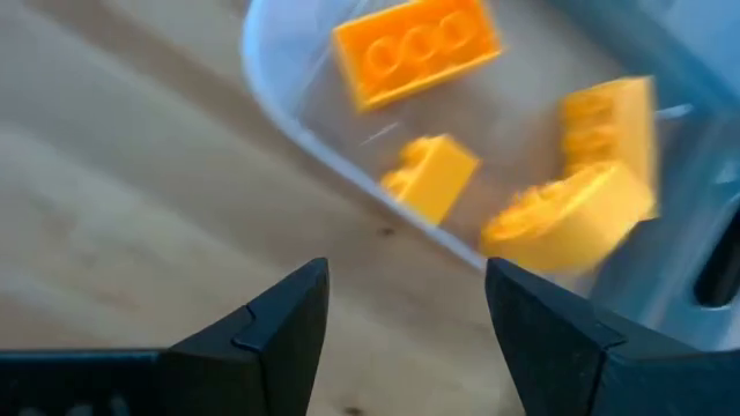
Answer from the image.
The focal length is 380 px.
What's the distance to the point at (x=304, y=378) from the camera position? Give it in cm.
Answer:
8.2
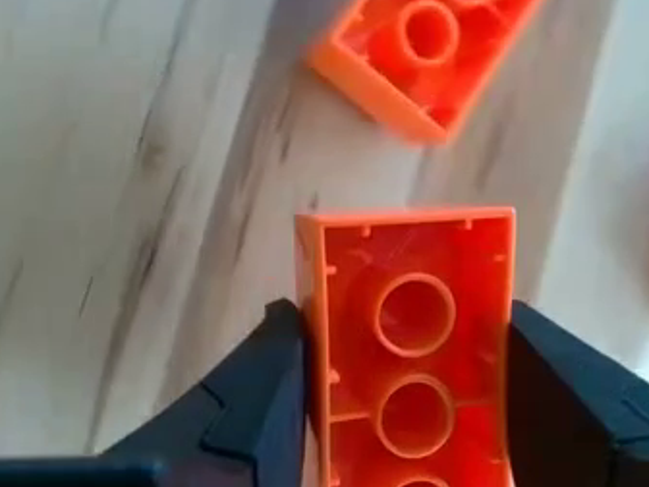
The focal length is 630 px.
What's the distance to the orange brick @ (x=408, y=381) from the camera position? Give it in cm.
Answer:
9.3
